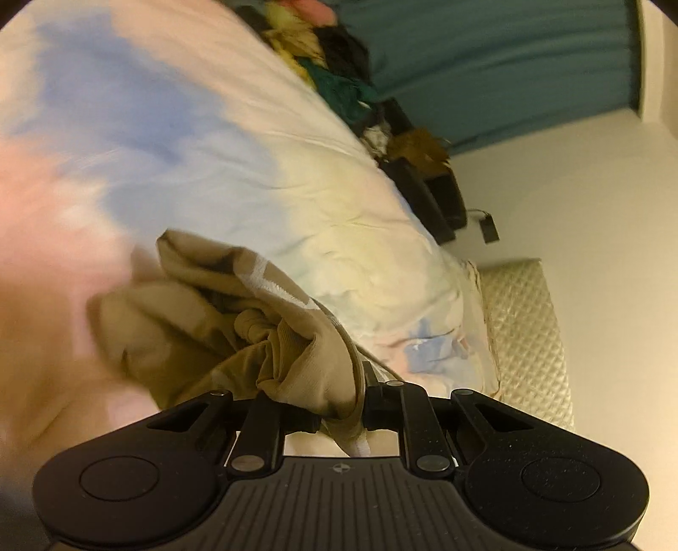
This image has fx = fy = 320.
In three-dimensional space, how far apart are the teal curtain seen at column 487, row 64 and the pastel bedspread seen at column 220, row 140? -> 1.69 m
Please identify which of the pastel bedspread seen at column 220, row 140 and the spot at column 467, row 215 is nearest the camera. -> The pastel bedspread seen at column 220, row 140
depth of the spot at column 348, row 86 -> 1.08 m
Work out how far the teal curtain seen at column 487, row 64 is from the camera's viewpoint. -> 1.25 m
